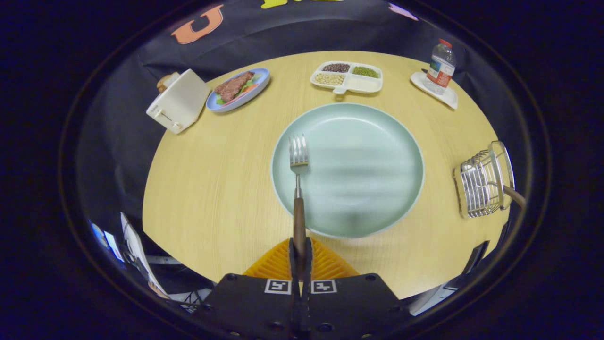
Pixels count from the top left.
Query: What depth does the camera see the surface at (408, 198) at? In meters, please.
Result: 0.161
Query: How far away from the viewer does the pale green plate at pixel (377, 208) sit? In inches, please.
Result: 6.9
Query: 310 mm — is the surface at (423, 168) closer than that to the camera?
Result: yes
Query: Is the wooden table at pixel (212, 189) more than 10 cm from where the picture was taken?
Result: yes
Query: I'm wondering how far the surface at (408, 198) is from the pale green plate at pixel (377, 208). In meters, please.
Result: 0.045
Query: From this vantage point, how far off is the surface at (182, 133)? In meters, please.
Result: 0.354
